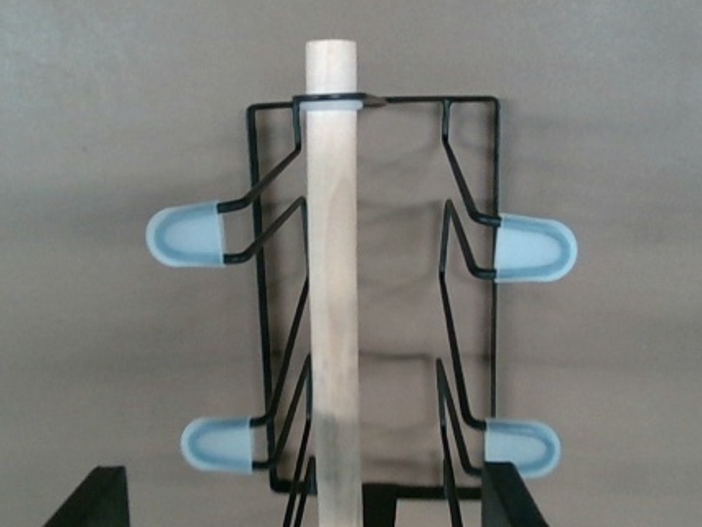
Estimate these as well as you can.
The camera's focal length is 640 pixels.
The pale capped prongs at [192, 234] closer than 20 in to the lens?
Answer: yes
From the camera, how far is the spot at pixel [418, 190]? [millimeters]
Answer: 341 mm
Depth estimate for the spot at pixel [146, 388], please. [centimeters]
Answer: 38.7 cm
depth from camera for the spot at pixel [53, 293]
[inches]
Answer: 14.9 in
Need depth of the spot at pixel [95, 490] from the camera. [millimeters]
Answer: 139 mm
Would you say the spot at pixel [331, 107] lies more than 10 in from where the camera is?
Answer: no
